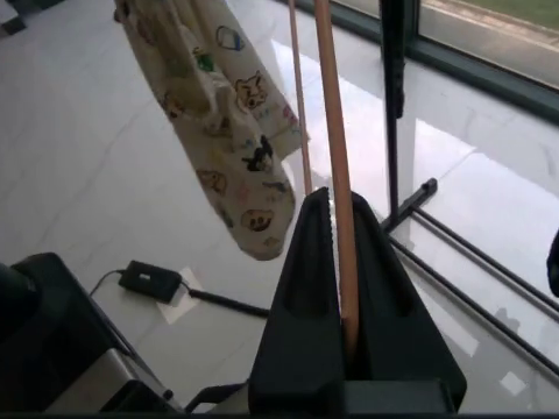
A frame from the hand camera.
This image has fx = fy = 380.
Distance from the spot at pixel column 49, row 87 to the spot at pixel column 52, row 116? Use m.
0.34 m
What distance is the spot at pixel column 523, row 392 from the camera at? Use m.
0.90 m
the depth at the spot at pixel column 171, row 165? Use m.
1.68 m
